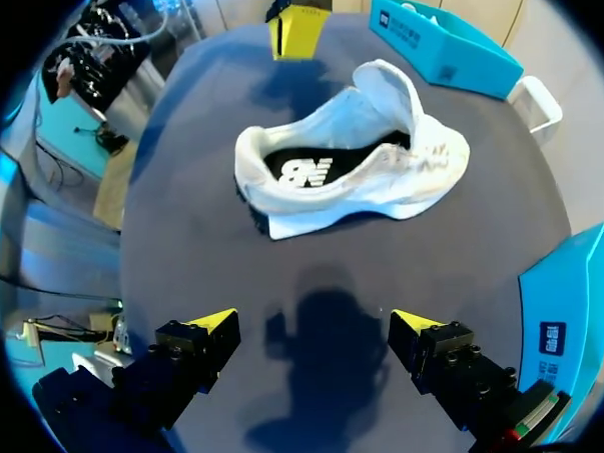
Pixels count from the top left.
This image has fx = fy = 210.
### From where this photo was taken, how far away is the insole seen at (303,172)?
~212 millimetres.

### how far is it the tongue seen at (392,87) to the insole seen at (303,172)
~121 millimetres.

### How far does the surface at (346,109) lie from the point of view of this shot?
~181 millimetres.

### For the tongue seen at (392,87) and the surface at (389,362), whose distance to the camera is larger?
The surface at (389,362).

